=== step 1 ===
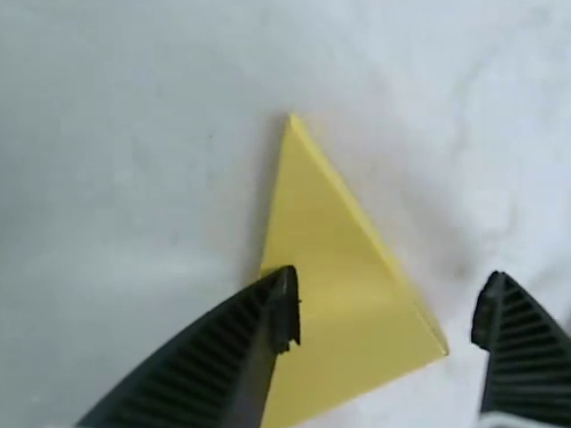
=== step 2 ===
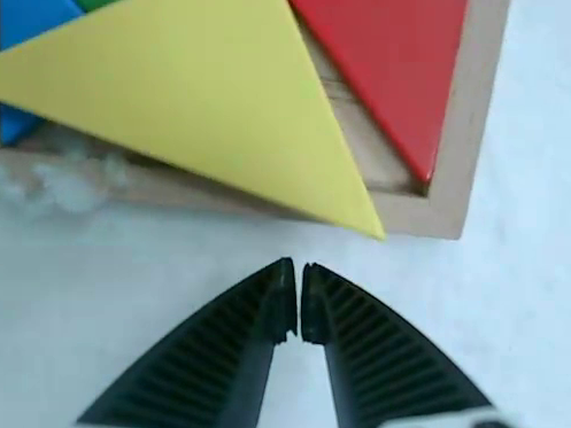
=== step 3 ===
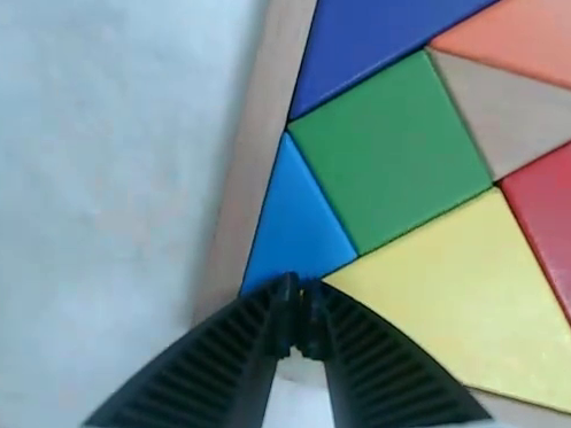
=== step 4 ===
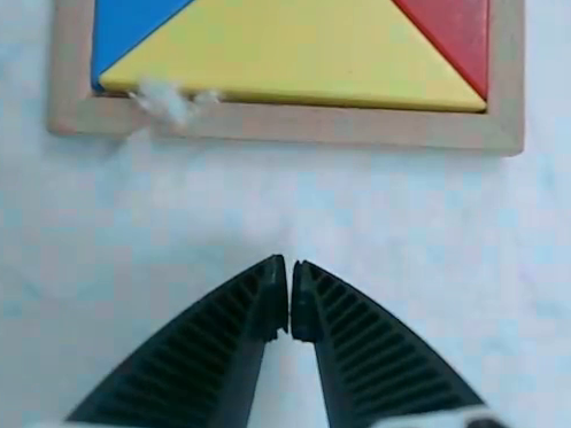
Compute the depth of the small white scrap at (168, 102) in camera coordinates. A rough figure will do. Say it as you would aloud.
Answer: Fourteen centimetres.
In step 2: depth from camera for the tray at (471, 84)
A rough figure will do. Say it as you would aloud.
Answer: Twelve centimetres.
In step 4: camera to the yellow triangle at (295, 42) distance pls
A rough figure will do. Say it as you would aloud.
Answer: Fourteen centimetres.
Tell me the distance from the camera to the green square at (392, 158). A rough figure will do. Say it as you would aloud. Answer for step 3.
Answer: Twelve centimetres.
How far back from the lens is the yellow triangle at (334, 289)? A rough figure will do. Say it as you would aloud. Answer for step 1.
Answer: Thirteen centimetres.
